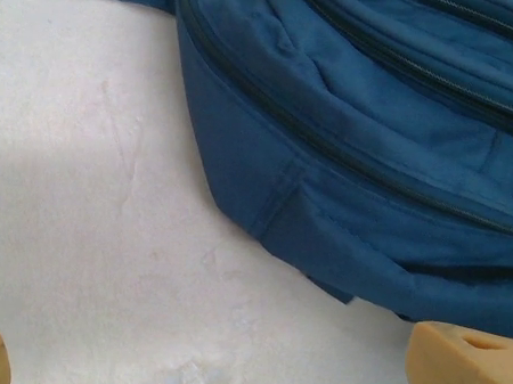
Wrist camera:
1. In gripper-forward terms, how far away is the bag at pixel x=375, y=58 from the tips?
0.127 m.
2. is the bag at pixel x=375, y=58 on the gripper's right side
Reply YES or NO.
YES.
